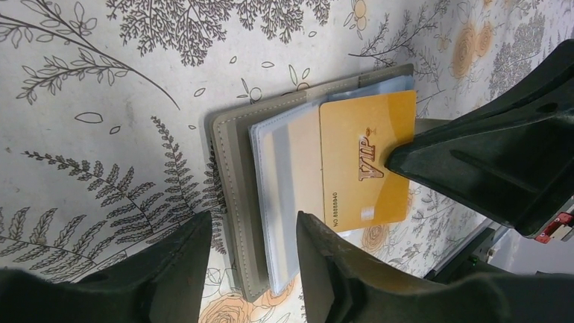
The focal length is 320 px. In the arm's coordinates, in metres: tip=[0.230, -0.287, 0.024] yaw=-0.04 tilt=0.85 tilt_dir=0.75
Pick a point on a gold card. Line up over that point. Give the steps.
Gold card: pixel (366, 124)
Spot straight below the gripper: (244, 214)
Offset right in the image ~ 0.074 m
Offset up in the image ~ 0.039 m
Image right, in the arm's axes = (cos(yaw), sin(yaw)) = (cos(-0.04), sin(-0.04)) = (0.999, -0.040)
Image up, in the arm's axes = (-sin(yaw), cos(yaw)) = (0.040, 0.999)
Move = offset right * image right + offset up * image up = 0.074 * (0.999, -0.040) + 0.039 * (0.040, 0.999) = (0.075, 0.036) m
Target = tip + move = (0.230, -0.287) + (0.075, 0.036) = (0.305, -0.251) m
Distance to move = sqrt(0.075**2 + 0.036**2) = 0.083 m
Lined up before the move (within 0.02 m)? 0.083 >= 0.02, so no
